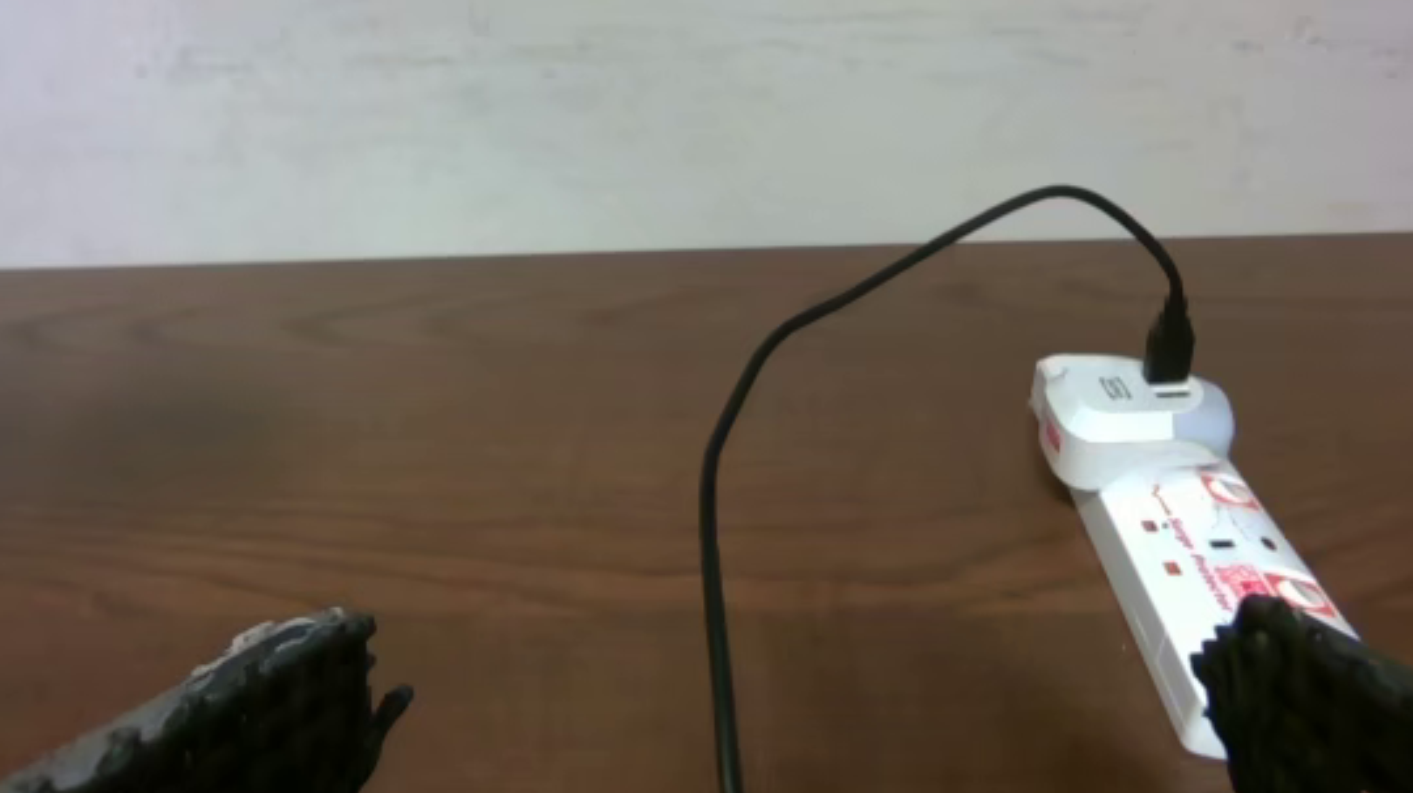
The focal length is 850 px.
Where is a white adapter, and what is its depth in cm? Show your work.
Location: (1134, 435)
Opposite edges: (1107, 571), (1255, 497)
Size in the image = √((1255 - 1107)² + (571 - 497)²) = 165 px
Real size ≈ 6.6 cm
Distance from the camera = focal length · real size / size in the image = 850 · 6.6 / 165 = 34.0 cm
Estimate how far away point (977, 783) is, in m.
0.256
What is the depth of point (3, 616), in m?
0.340
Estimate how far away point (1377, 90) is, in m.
0.546
